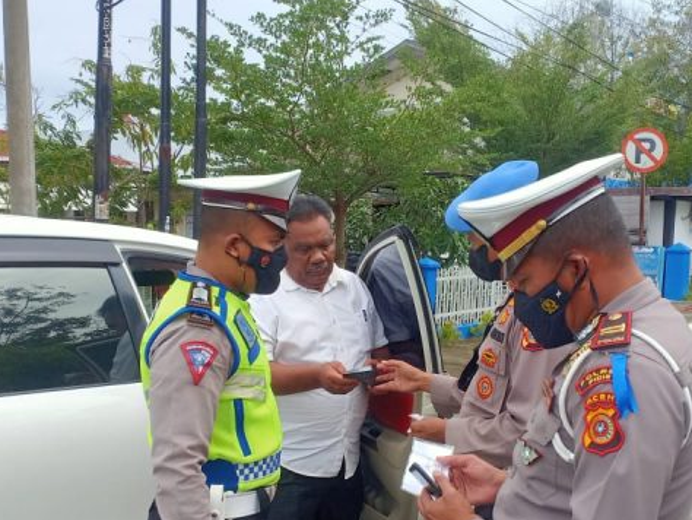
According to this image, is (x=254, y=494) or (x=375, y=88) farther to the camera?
(x=375, y=88)

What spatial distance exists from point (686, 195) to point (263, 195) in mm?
21498

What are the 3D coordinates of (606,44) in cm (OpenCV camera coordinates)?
(864, -711, 2717)

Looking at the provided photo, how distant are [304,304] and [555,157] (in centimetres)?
1342

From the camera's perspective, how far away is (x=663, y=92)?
25.5m

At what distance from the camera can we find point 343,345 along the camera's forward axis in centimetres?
284

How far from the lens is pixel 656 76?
2520cm

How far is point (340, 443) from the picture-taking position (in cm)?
285

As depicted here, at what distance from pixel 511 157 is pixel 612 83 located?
4.09 m

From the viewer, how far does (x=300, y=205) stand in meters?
2.85

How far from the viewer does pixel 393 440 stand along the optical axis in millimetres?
2933

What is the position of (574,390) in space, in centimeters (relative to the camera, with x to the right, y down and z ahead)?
(40, 23, 139)

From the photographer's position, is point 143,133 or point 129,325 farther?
point 143,133

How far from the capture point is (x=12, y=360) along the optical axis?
2.41 metres

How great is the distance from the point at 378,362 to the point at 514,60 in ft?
48.5

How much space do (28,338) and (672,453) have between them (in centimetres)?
192

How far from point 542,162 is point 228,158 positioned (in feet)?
27.3

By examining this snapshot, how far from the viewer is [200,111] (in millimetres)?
7730

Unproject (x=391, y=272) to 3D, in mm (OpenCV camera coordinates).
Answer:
(168, 46, 2954)

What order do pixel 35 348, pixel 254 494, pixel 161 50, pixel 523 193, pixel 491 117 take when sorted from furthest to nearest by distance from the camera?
pixel 491 117, pixel 161 50, pixel 35 348, pixel 254 494, pixel 523 193

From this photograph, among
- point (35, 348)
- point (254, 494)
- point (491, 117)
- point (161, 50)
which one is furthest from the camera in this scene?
point (491, 117)

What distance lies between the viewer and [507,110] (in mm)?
14599
